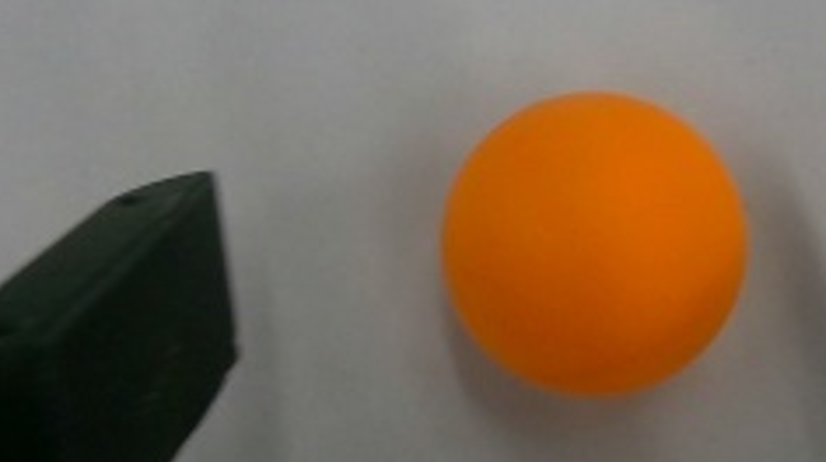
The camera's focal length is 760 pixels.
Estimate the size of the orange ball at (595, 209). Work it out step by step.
Actual span ≈ 3.9 cm
Edge pixels: (595, 92), (595, 397)
Span in the image = 397 − 92 = 305 px
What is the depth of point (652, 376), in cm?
9.7
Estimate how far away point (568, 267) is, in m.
0.089
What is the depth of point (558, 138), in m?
0.091
